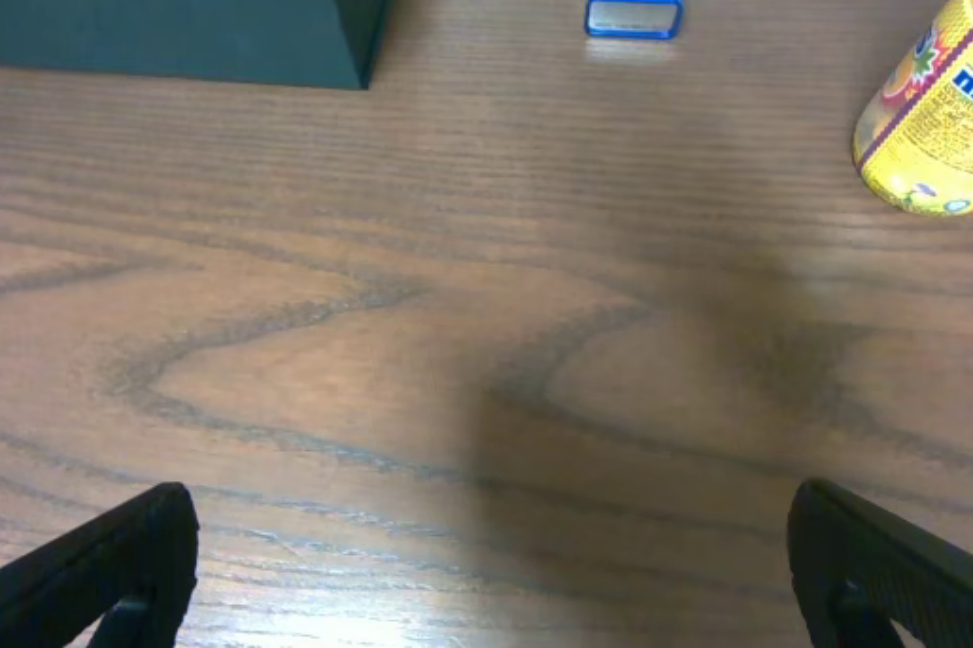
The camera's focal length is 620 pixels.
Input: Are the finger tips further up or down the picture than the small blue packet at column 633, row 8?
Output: down
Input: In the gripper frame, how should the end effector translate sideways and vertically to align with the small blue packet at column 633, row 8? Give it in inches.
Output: 2.4 inches to the right, then 3.1 inches up
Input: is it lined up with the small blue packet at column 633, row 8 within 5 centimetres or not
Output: no
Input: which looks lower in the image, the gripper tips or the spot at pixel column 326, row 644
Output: the spot at pixel column 326, row 644
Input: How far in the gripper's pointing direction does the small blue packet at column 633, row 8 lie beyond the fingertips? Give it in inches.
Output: approximately 8.2 inches
